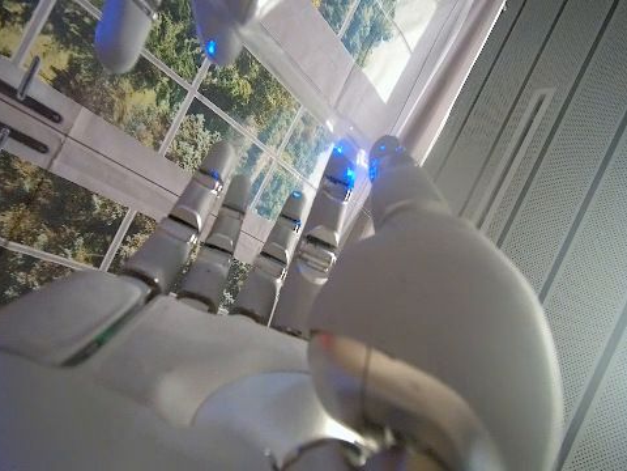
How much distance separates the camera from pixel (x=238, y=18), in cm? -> 9.0 cm
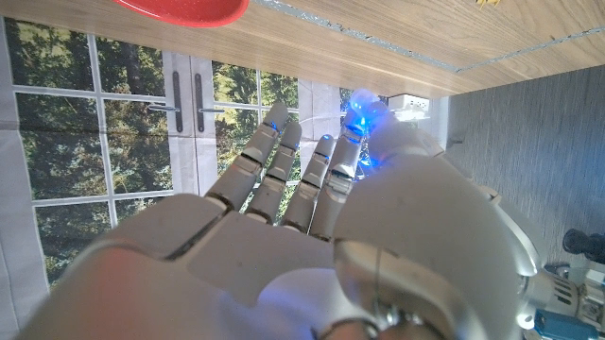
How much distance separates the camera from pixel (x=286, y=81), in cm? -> 59.7 cm
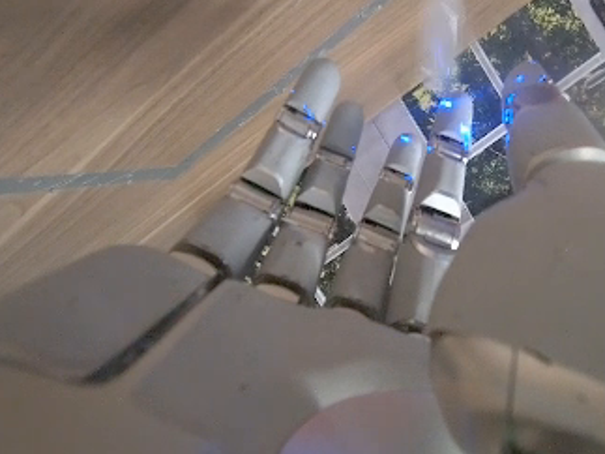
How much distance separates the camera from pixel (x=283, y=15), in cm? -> 25.4 cm
